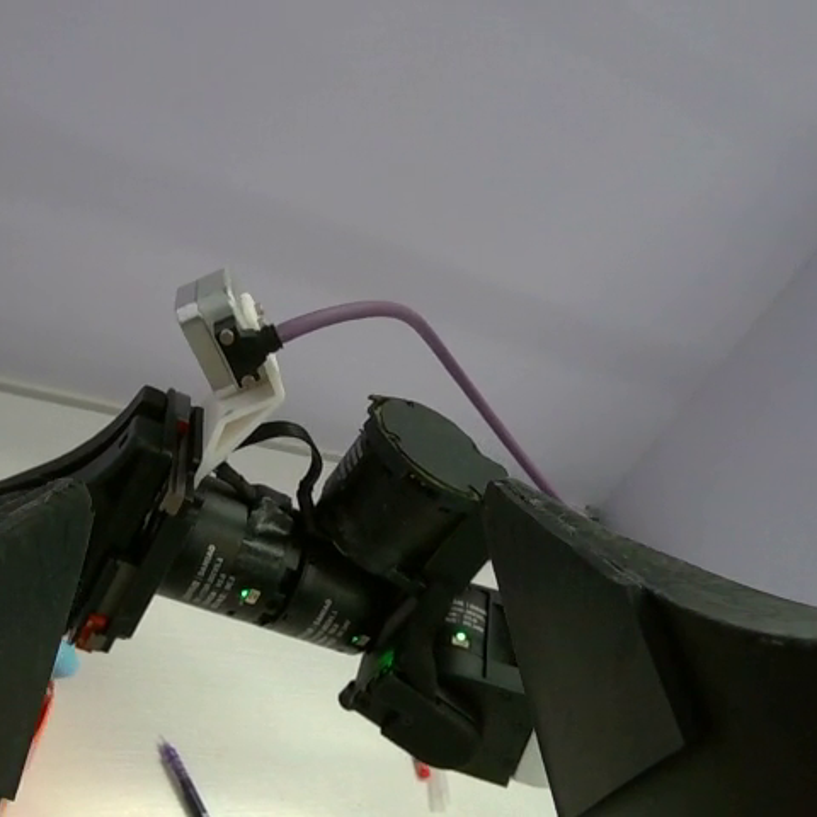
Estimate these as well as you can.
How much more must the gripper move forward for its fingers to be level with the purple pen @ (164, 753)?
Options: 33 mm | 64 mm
33 mm
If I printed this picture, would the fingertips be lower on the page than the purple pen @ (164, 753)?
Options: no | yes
no
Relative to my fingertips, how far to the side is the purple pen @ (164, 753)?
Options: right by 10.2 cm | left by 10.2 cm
left by 10.2 cm
